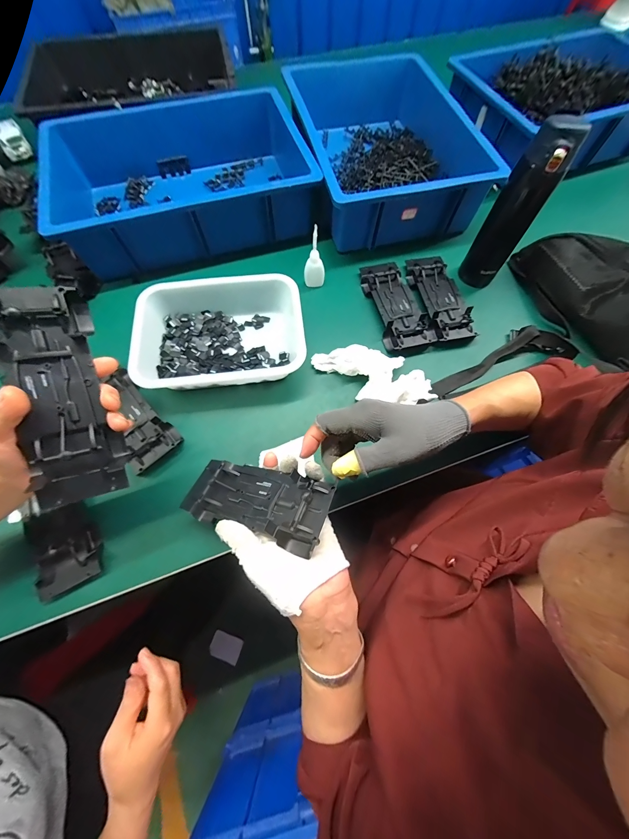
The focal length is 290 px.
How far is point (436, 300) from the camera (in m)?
0.509
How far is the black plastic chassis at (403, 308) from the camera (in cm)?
51.4
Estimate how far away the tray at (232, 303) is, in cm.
47.0
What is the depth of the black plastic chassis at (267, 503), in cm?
32.3
